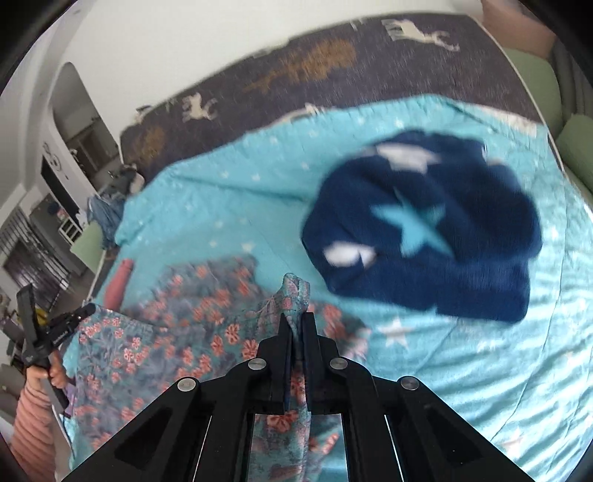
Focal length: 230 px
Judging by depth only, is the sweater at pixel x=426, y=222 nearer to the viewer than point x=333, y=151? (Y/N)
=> Y.
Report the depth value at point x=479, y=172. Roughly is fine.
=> 10 centimetres.
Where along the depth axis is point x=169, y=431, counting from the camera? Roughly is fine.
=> 4 centimetres.
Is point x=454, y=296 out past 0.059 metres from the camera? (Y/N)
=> Y.
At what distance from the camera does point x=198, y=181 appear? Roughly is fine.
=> 67 centimetres.
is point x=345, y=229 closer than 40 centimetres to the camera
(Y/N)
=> Y.
